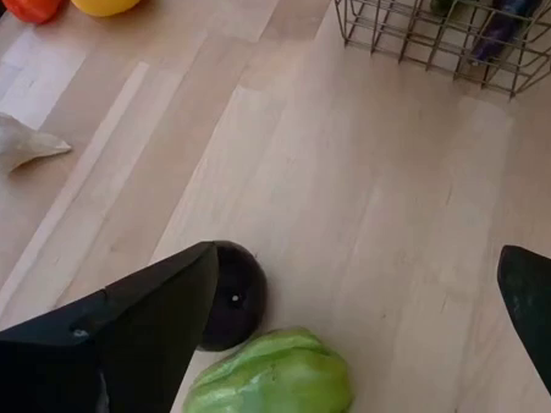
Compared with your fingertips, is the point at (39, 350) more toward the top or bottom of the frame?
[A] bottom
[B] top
A

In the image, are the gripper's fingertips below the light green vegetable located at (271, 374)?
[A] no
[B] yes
A

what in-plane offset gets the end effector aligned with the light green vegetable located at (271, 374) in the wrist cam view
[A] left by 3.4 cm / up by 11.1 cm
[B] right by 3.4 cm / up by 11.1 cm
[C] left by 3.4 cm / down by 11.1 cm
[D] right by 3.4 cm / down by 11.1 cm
C

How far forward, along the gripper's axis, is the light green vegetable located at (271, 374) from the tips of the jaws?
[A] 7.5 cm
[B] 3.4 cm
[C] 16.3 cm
A

